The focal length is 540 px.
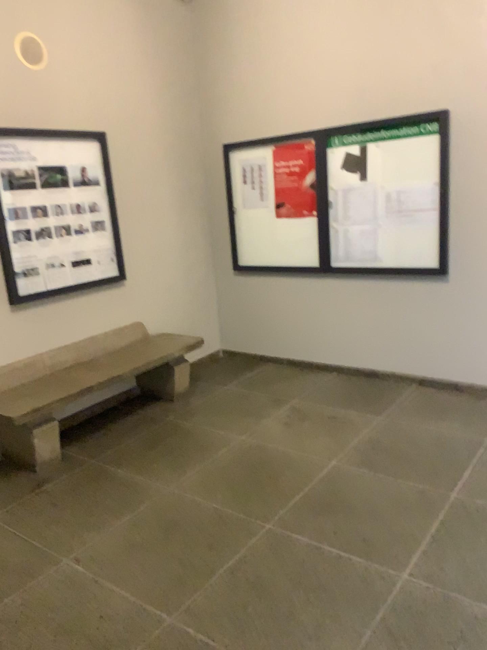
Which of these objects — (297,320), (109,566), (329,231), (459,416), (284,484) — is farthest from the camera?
(297,320)

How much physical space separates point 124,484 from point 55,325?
138cm

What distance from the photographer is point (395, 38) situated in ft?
12.3

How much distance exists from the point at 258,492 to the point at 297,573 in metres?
0.66

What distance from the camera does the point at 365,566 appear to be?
2291mm

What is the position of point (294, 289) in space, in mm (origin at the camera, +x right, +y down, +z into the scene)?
(456, -249, 4723)

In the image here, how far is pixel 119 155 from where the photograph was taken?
423cm

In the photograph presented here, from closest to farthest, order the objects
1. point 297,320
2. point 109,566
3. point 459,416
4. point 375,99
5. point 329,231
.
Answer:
point 109,566, point 459,416, point 375,99, point 329,231, point 297,320

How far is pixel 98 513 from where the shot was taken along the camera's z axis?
2.84m

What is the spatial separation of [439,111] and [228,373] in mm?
2678

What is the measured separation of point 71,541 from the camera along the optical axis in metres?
2.62

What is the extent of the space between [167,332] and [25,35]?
247 centimetres

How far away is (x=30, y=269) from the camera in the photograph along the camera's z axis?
3.67 metres

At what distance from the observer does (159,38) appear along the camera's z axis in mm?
4461

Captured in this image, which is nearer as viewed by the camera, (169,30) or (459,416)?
(459,416)

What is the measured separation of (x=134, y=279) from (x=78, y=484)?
1855 millimetres

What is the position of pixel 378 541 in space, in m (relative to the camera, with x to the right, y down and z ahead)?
(0.62, 1.01, 2.44)

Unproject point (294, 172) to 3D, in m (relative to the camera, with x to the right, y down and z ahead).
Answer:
(0.43, -1.21, 4.47)

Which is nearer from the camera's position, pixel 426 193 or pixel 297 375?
pixel 426 193

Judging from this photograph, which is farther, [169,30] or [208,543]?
[169,30]

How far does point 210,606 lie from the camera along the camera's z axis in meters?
2.12

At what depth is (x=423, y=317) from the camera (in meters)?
4.09

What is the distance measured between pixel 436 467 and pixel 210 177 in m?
3.20
